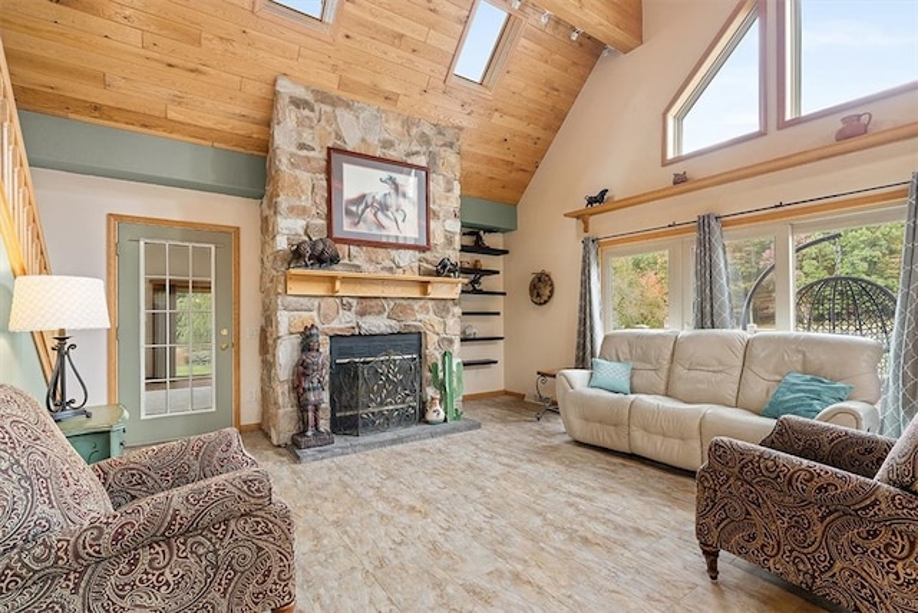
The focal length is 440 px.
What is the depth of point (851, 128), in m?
3.143
